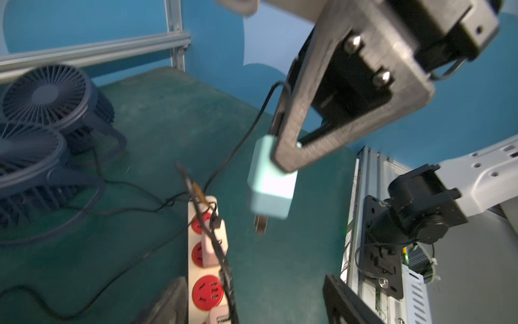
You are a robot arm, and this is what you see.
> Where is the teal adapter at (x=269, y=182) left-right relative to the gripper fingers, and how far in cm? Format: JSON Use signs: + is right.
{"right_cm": 0.7}
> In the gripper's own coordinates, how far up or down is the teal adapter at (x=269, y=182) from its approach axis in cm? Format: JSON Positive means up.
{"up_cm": 4.1}
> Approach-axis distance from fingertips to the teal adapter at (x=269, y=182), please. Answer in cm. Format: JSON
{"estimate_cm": 1.9}
